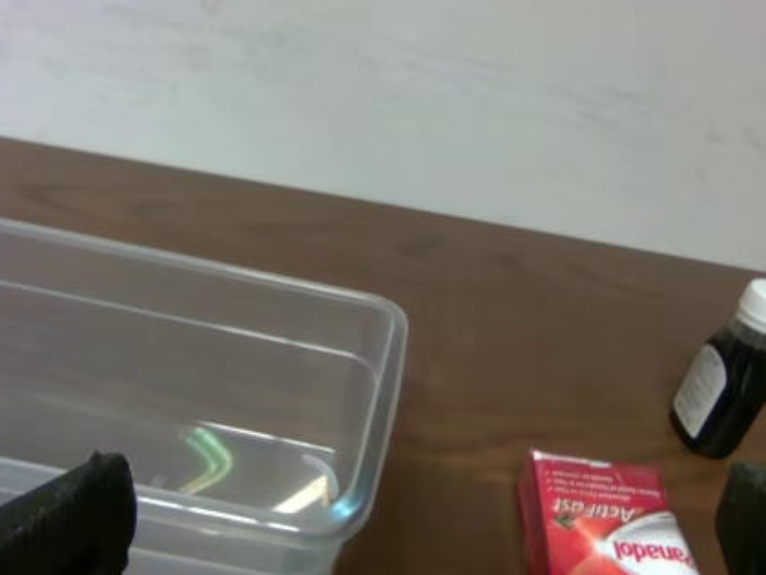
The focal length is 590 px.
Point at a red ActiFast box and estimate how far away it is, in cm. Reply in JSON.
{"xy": [610, 563], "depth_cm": 24.7}
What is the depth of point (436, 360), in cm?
40.4
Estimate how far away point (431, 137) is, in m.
0.575
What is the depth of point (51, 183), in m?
0.523
